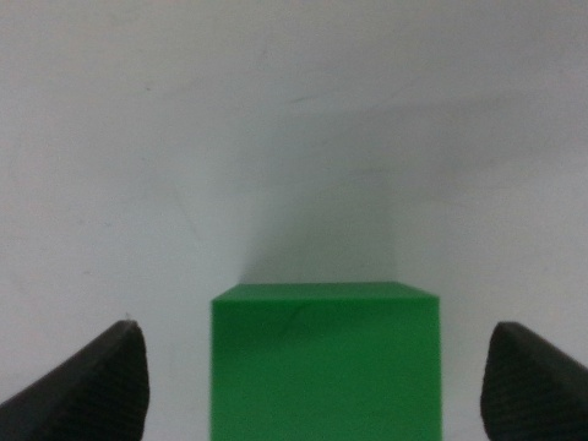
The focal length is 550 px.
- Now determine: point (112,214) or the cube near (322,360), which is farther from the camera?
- Point (112,214).
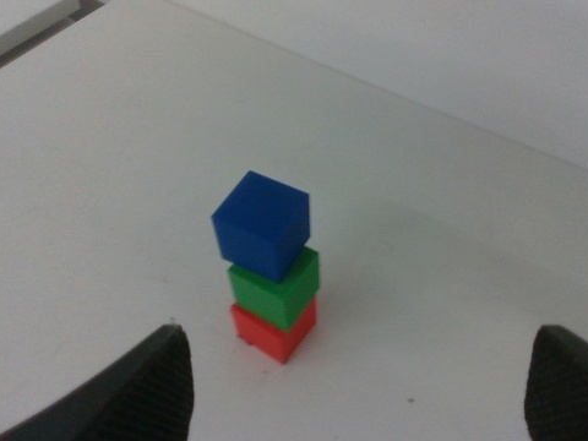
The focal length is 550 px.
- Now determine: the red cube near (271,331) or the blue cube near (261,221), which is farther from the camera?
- The red cube.
